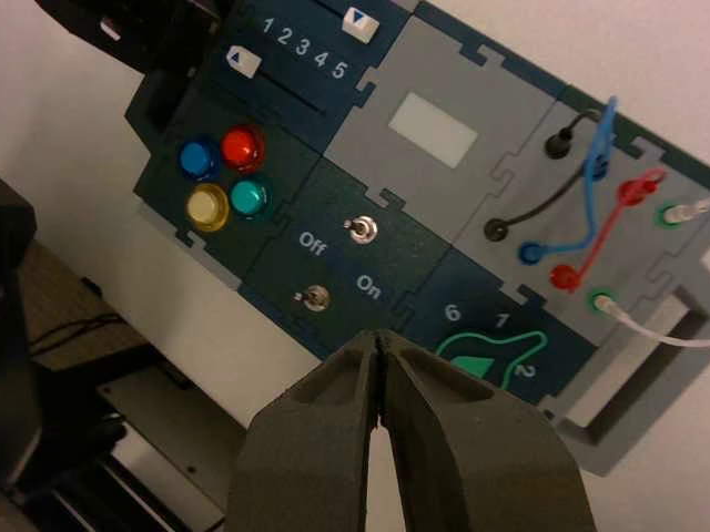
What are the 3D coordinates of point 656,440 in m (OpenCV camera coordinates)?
(0.207, 0.120, 0.324)

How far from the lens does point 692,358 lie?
248 millimetres

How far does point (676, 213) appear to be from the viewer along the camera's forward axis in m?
0.234

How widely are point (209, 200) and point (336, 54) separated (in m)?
0.124

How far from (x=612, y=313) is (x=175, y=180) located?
286 millimetres

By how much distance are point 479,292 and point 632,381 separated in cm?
9.8

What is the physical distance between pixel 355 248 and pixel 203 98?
148 mm

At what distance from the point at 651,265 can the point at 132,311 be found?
0.420m

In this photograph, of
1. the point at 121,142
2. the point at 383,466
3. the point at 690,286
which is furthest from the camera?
the point at 121,142

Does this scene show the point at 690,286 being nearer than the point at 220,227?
Yes

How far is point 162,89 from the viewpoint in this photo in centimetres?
32.9

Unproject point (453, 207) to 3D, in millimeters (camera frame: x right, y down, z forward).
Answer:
(57, -34, 276)

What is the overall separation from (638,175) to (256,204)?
0.717 feet

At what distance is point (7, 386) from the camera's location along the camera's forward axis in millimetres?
347

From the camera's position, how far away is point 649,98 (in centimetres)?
31.8

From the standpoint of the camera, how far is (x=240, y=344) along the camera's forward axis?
1.346ft

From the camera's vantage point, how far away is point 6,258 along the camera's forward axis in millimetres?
339

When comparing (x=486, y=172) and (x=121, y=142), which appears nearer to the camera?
(x=486, y=172)

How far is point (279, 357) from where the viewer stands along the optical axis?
40.0cm

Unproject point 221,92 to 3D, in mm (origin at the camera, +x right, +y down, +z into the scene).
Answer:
(-90, -117, 315)

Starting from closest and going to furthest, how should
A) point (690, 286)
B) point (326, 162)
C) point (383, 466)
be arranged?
point (690, 286)
point (326, 162)
point (383, 466)

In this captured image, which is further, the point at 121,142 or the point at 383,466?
the point at 121,142

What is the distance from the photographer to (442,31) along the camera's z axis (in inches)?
10.79
